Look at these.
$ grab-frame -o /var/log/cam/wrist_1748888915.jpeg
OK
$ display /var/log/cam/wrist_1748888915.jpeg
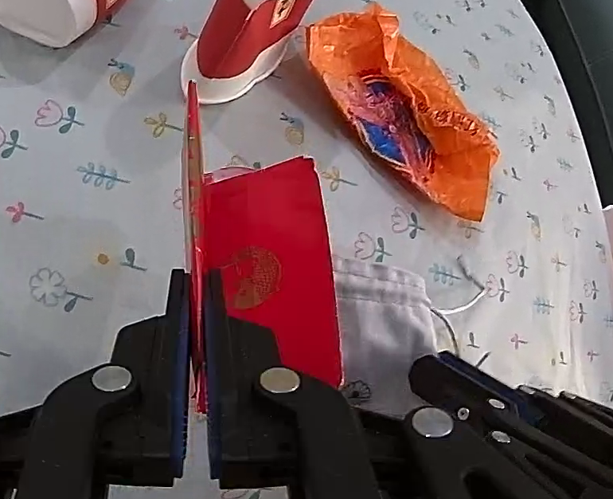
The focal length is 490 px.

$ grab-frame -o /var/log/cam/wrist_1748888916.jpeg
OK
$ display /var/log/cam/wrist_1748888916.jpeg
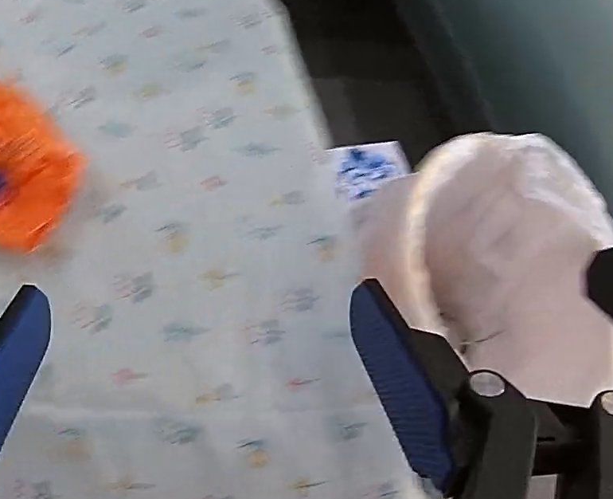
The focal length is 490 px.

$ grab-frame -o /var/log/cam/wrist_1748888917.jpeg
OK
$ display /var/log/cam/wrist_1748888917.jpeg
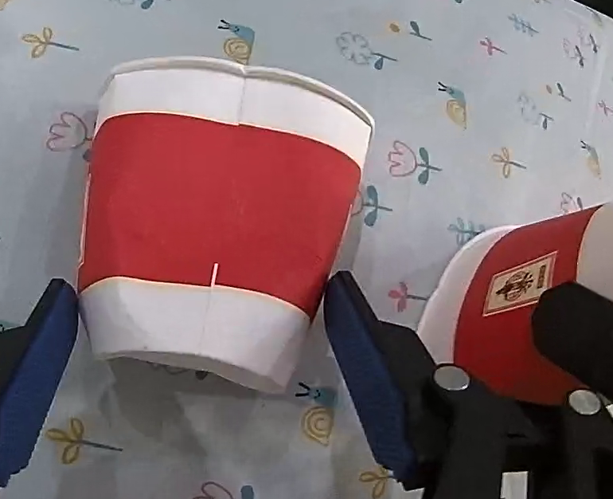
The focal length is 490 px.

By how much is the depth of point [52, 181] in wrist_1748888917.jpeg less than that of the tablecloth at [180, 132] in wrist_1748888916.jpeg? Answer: 0.176 m
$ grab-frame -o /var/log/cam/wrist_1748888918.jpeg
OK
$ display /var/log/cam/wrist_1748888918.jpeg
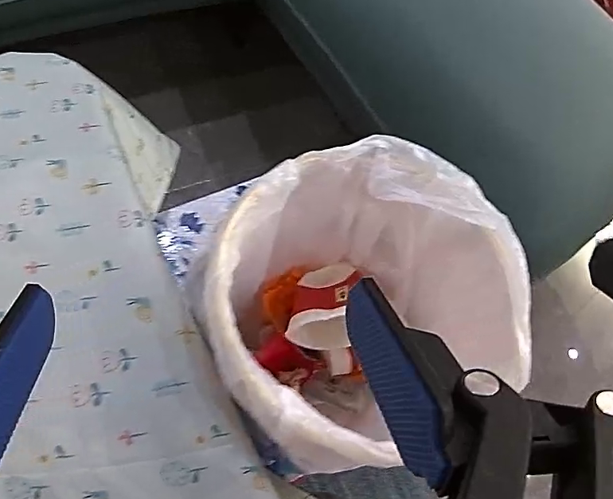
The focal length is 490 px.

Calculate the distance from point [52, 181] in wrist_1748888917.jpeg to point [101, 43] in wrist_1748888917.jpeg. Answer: ~0.056 m
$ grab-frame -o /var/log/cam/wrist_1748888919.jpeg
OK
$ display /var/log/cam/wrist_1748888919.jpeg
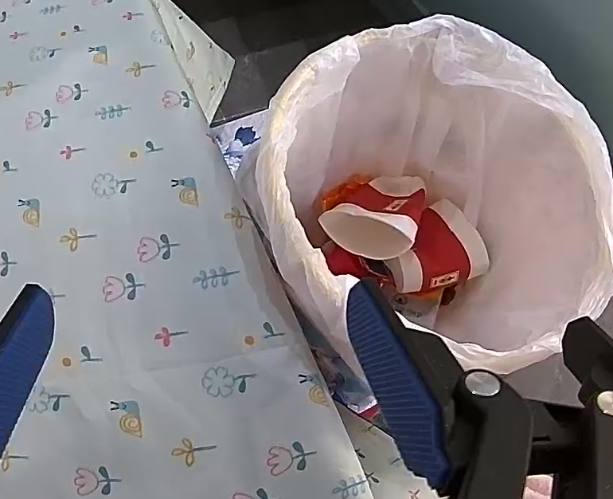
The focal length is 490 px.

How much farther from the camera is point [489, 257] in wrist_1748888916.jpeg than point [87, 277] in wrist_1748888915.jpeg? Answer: 0.295 m
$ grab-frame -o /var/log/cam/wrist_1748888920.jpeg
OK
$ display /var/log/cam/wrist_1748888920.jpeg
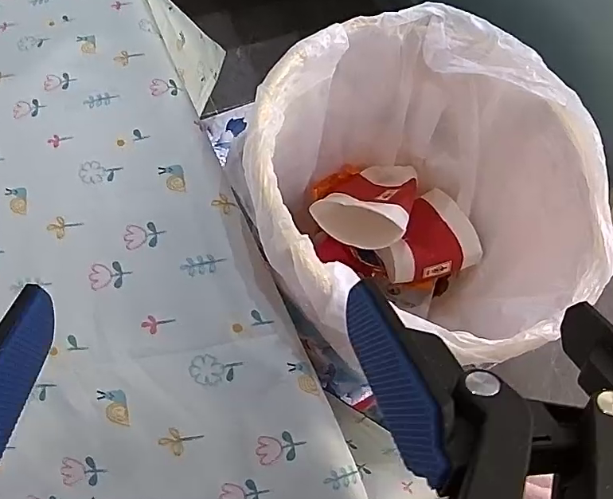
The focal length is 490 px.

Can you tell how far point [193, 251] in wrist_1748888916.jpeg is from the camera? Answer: ~0.288 m
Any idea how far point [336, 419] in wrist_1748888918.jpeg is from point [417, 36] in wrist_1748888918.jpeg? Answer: ~0.500 m
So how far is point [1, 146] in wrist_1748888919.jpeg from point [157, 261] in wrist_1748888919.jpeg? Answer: ~0.139 m
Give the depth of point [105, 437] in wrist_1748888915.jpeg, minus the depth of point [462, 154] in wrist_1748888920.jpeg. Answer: -0.334 m
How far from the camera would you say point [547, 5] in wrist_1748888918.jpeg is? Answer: ~0.756 m
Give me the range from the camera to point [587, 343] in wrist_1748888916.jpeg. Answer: ~0.394 m
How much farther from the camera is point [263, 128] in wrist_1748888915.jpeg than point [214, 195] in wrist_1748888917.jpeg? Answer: 0.137 m
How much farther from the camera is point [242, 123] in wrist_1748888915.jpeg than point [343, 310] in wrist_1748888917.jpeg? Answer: 0.136 m
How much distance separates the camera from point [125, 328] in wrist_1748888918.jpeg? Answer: ~0.308 m
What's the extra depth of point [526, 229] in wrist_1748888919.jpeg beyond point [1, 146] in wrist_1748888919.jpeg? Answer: ~0.118 m
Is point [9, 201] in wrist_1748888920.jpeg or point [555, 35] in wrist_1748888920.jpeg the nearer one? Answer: point [9, 201] in wrist_1748888920.jpeg
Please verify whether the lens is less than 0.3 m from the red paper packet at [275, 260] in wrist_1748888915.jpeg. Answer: yes
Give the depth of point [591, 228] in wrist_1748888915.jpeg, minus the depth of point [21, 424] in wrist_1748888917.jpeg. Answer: 0.295 m
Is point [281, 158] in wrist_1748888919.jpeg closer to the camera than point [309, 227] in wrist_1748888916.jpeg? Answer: yes
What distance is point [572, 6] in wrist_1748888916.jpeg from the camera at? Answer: ~0.685 m
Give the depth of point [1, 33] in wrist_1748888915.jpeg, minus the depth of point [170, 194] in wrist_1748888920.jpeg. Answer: -0.076 m
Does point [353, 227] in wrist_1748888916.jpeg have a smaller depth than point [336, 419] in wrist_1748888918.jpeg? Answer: yes
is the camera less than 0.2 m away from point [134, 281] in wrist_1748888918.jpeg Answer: no
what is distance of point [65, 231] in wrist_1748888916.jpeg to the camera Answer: ~0.262 m
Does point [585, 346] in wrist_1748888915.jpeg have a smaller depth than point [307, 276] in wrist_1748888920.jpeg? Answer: no
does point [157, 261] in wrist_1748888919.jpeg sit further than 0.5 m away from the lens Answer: no
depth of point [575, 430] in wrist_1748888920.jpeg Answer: ~0.083 m
